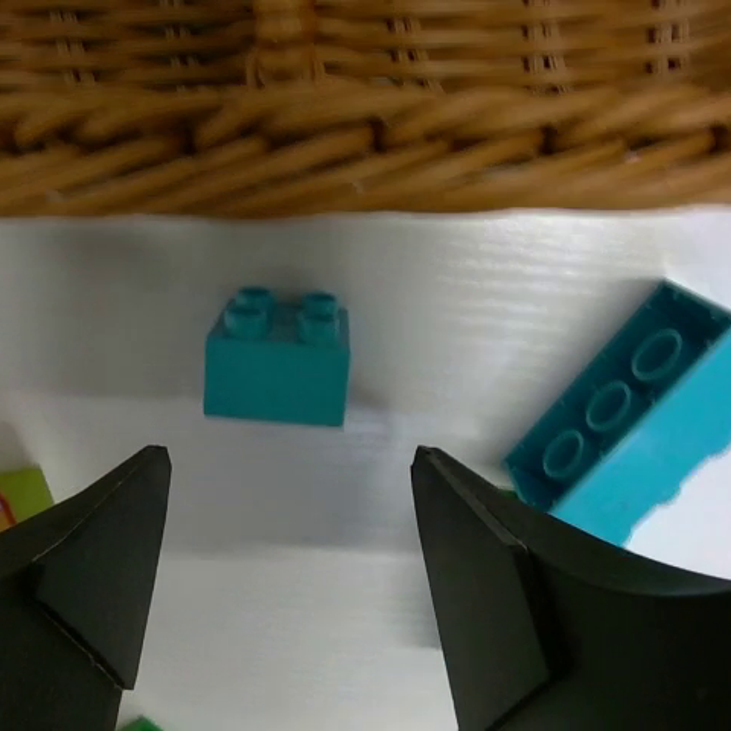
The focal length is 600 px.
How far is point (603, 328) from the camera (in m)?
0.152
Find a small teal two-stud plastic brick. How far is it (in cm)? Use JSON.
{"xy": [276, 363], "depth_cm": 12.8}
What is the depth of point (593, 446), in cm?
14.0
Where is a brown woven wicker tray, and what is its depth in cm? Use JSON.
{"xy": [259, 137], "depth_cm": 8.4}
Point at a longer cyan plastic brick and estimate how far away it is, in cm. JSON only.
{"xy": [637, 414], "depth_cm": 13.3}
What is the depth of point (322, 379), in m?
0.129
